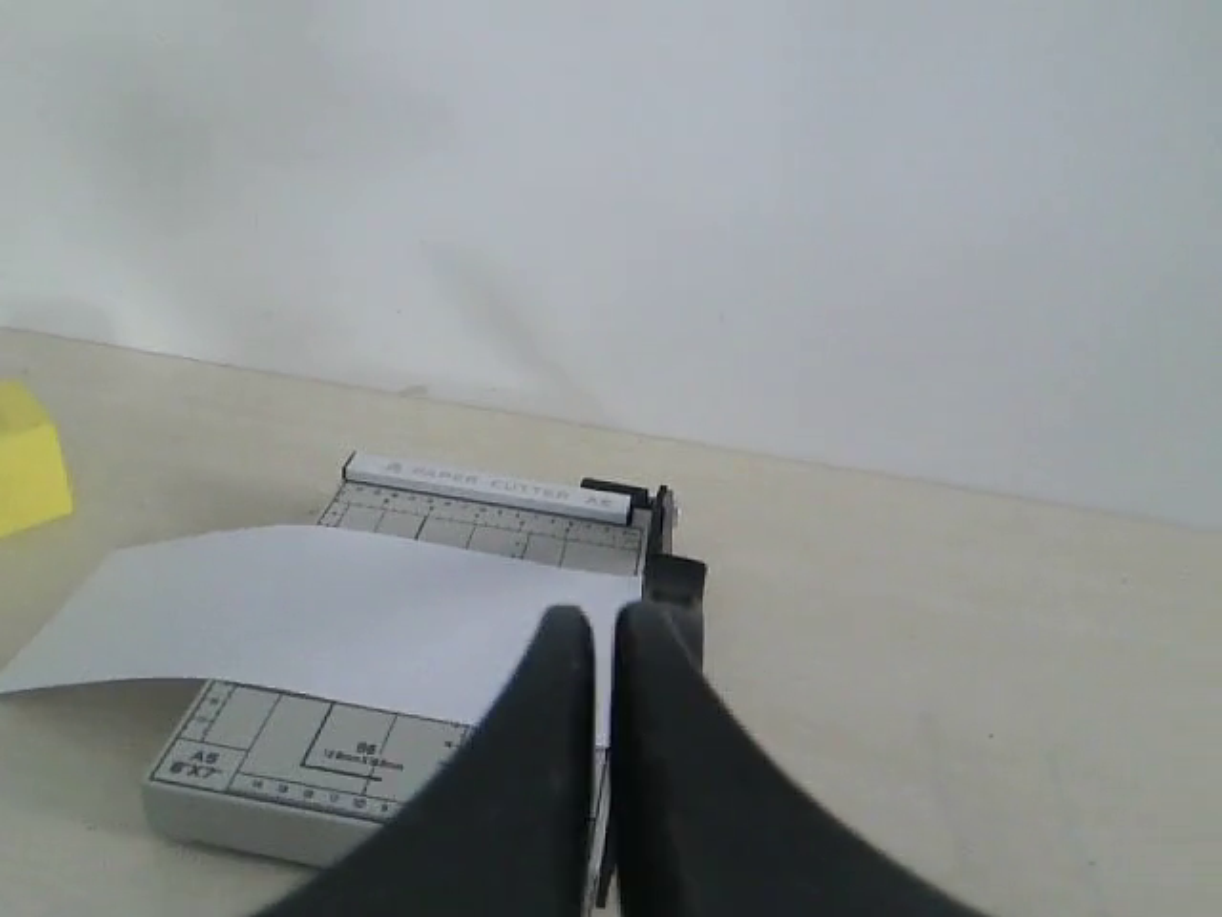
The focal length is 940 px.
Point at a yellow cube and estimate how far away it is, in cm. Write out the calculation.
Location: (35, 491)
Opposite edges: (36, 402), (36, 524)
Size in pixels = 524 − 402 = 122 px
True size ≈ 6.6 cm
Depth = focal length × true size / size in pixels = 940 × 6.6 / 122 = 50.9 cm
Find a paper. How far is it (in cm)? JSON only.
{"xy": [367, 619], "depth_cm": 42.6}
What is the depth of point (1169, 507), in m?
0.61
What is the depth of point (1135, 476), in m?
0.60
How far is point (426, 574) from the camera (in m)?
0.46
